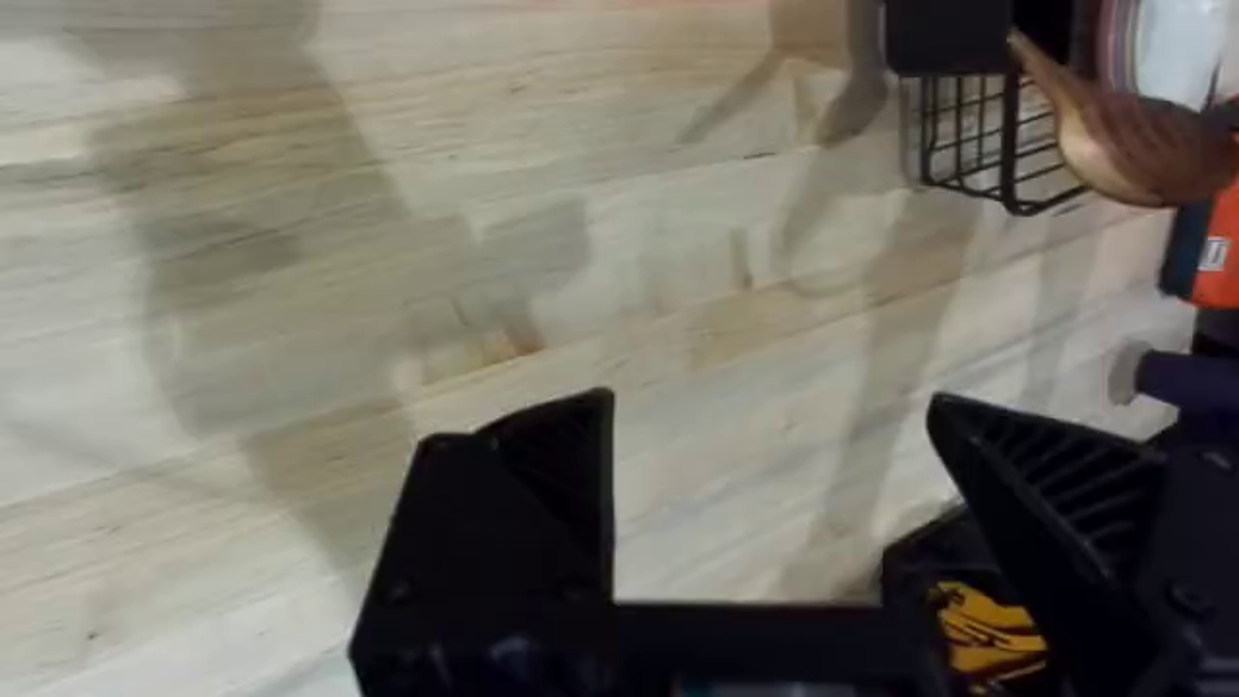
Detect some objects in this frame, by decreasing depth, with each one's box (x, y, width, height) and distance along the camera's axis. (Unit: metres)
1. orange and black box: [1160, 97, 79, 213], 0.813 m
2. black wire basket: [887, 0, 209, 217], 0.584 m
3. wooden spoon: [1009, 31, 230, 176], 0.337 m

